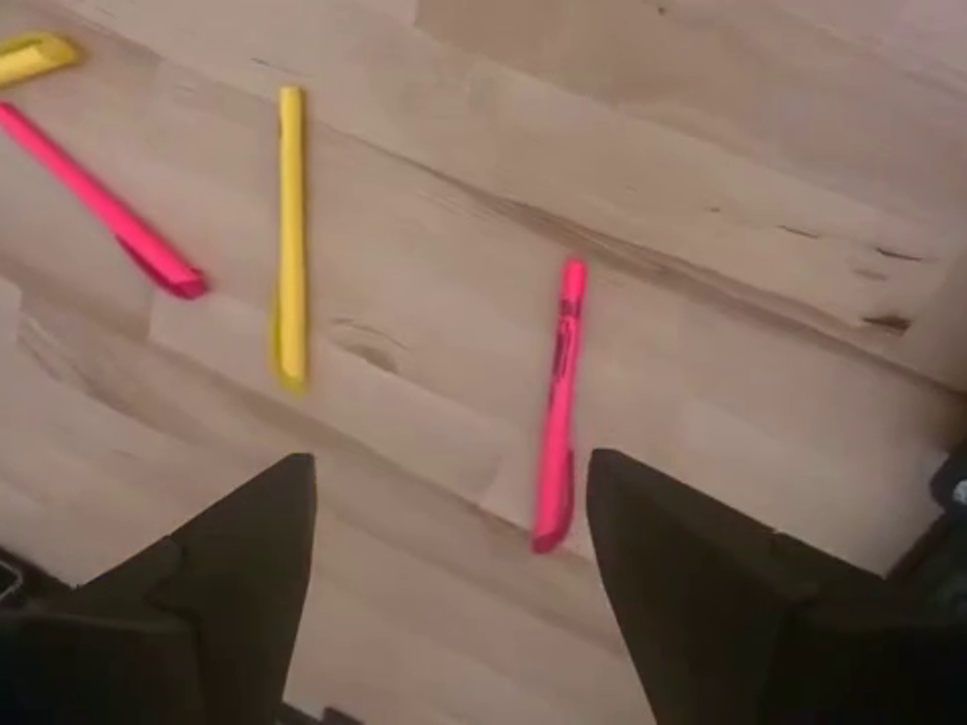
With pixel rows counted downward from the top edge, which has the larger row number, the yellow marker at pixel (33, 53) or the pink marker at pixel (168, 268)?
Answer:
the pink marker
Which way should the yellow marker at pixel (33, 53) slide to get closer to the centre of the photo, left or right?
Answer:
right
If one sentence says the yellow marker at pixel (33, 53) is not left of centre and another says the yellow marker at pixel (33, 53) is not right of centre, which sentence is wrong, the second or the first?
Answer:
the first
